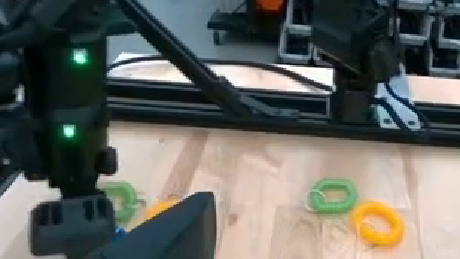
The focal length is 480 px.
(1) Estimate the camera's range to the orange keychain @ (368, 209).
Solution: The depth is 48.9 cm.
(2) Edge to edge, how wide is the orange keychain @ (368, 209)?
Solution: Around 5.0 cm, I'd say.
